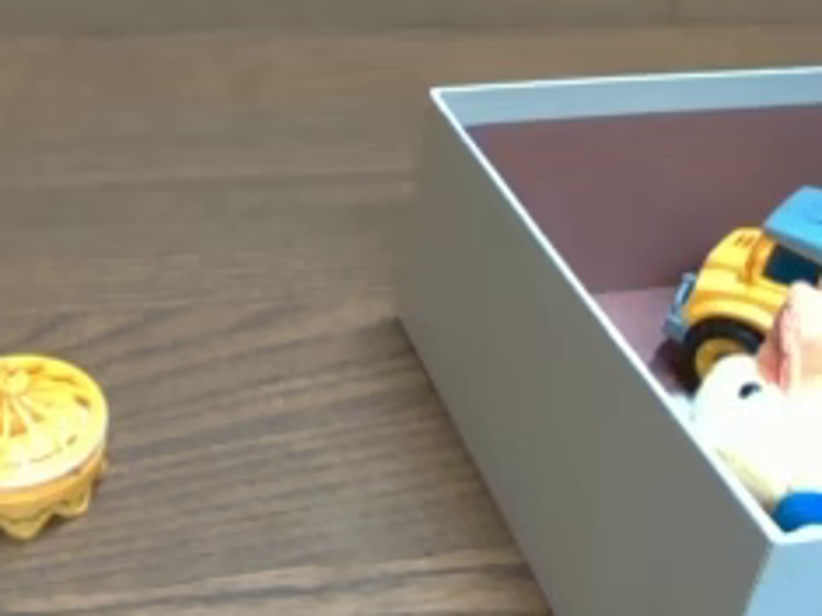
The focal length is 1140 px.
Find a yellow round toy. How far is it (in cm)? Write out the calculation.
Position in the image: (19, 411)
Edges: (13, 355), (13, 533)
Size in pixels = 533 − 355 = 178 px
True size ≈ 5.1 cm
Distance from the camera = focal length × true size ÷ size in pixels = 1140 × 5.1 ÷ 178 = 32.7 cm
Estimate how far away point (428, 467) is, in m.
0.347
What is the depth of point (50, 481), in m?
0.304
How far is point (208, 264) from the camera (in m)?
0.432
